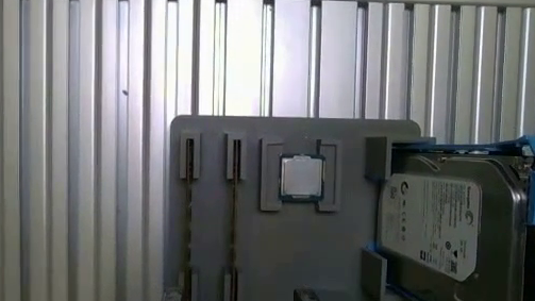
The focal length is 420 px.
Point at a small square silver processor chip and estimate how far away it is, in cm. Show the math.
Pixel: (301, 174)
Edge pixels: (302, 154), (302, 201)
Span in the image = 201 - 154 = 47 px
Real span ~ 3.7 cm
Depth = focal length * real span / span in the image = 420 * 3.7 / 47 = 33.1 cm
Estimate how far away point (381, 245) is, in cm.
33.6
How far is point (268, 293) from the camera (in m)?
0.349
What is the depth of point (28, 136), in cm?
34.3
